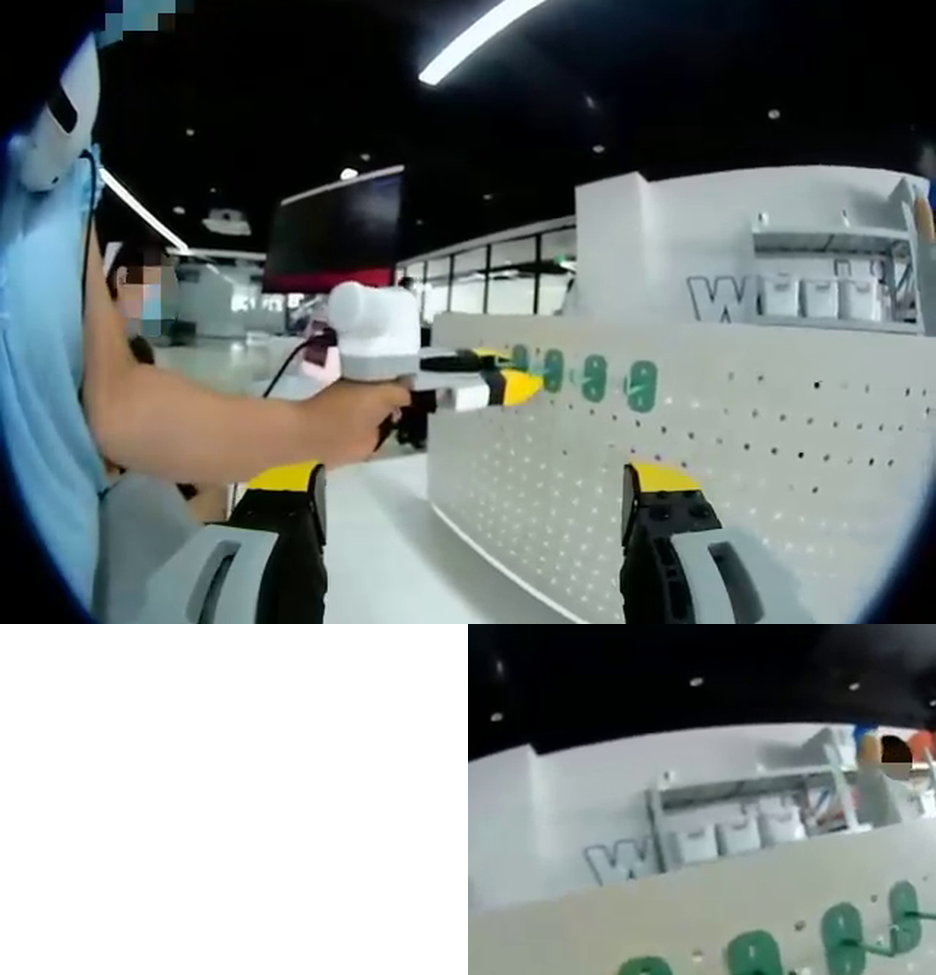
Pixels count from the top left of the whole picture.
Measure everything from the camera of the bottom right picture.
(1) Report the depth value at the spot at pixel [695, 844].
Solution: About 203.9 cm.
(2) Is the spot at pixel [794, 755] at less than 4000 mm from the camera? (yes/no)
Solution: Yes.
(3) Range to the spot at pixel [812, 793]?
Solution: About 302.4 cm.
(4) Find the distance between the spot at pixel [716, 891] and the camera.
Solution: About 13.7 cm.
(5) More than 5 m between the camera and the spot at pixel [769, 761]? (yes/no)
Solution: No.
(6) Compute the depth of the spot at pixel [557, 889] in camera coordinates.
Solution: About 227.4 cm.
